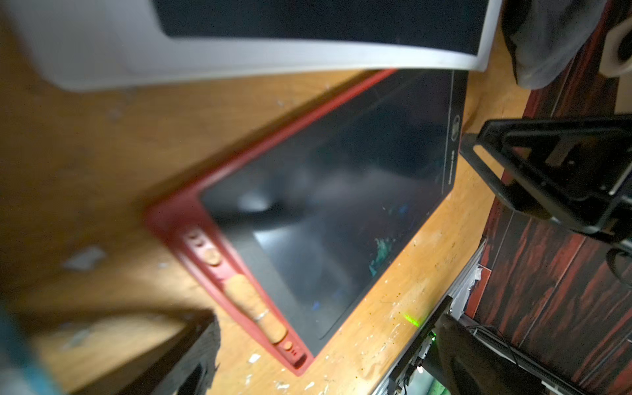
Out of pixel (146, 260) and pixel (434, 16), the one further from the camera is pixel (434, 16).
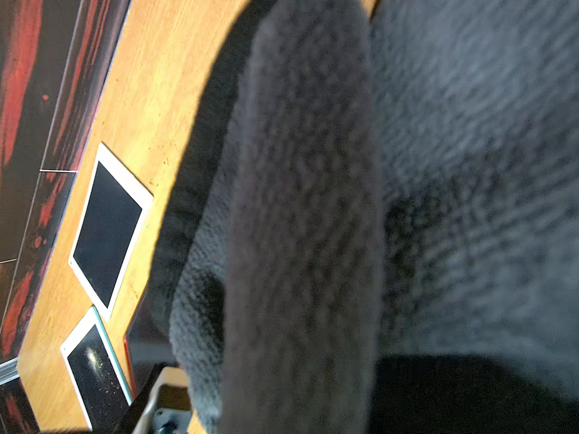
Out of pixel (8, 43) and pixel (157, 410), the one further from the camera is pixel (8, 43).
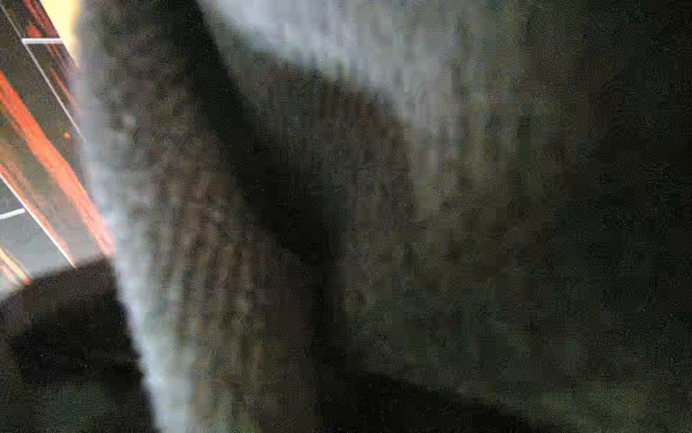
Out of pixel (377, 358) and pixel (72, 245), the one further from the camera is pixel (72, 245).
